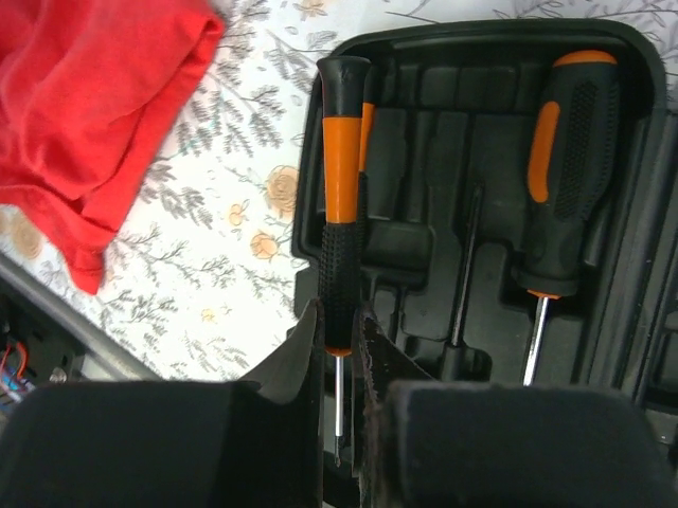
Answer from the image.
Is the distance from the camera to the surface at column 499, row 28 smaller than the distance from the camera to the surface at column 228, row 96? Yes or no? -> Yes
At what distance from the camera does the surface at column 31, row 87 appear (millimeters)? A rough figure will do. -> 257
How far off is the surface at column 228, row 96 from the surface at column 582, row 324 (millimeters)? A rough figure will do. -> 224
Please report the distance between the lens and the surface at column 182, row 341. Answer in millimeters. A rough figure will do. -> 299
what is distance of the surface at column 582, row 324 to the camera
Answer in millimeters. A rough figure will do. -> 176
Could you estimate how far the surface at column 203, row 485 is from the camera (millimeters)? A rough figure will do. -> 29
